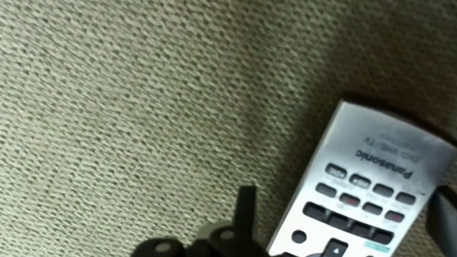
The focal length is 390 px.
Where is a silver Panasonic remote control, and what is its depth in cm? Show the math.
Position in the image: (382, 160)
Edge pixels: (304, 172), (411, 225)
Apparent size = √((411 − 304)² + (225 − 172)²) = 119 px
Physical size ≈ 4.9 cm
Depth = focal length × physical size / apparent size = 390 × 4.9 / 119 = 16.1 cm
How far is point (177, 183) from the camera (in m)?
0.176
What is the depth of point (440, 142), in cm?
14.7
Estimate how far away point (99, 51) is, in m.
0.156
